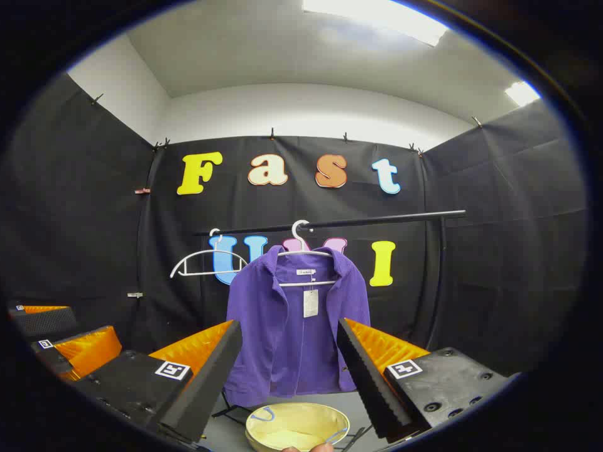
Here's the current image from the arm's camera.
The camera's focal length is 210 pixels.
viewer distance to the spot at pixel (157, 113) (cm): 130
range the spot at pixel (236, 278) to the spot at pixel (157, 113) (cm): 208
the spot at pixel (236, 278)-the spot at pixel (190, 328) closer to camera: spot at pixel (236, 278)
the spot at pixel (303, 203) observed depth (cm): 113
